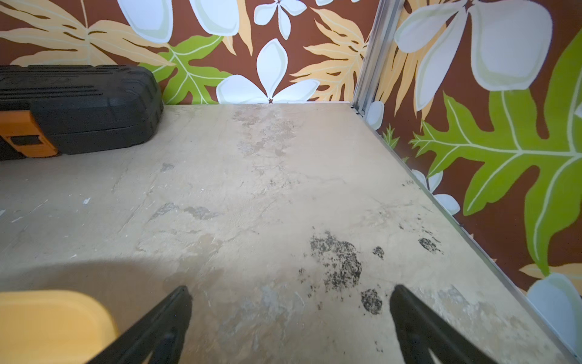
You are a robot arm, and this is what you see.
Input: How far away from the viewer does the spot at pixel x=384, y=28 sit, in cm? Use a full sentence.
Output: The depth of the spot at pixel x=384, y=28 is 40.7 centimeters.
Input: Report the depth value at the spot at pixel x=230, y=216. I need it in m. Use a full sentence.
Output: The z-distance from the camera to the spot at pixel x=230, y=216 is 0.225 meters.
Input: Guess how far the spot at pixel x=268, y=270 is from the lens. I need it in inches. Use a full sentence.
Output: The spot at pixel x=268, y=270 is at a depth of 7.4 inches.
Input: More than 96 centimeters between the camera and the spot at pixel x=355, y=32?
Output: no
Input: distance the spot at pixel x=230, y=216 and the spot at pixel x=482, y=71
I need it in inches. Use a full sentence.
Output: From the spot at pixel x=230, y=216 to the spot at pixel x=482, y=71 it is 14.1 inches.
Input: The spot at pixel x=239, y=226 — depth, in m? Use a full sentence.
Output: Along the camera's viewing axis, the spot at pixel x=239, y=226 is 0.217 meters out.
